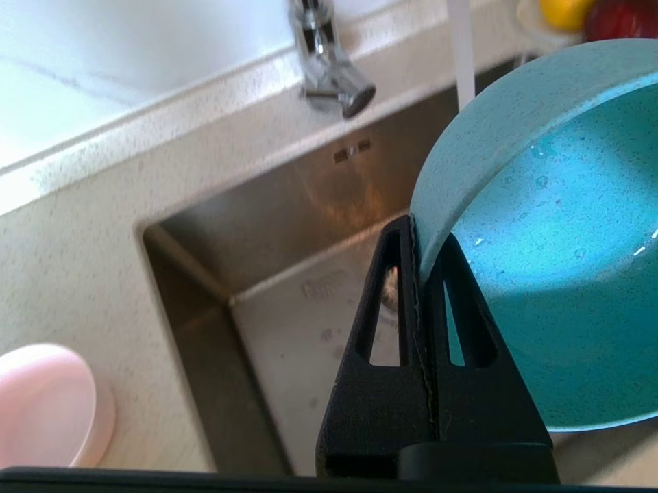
the spot at pixel (133, 441) distance from lens (inches):
14.5
camera depth of the spot at pixel (265, 305) (inches):
25.7
depth of the spot at pixel (107, 132) (inches):
19.1
spatial distance the spot at pixel (107, 132) to the spot at pixel (640, 298) (inches):
19.7
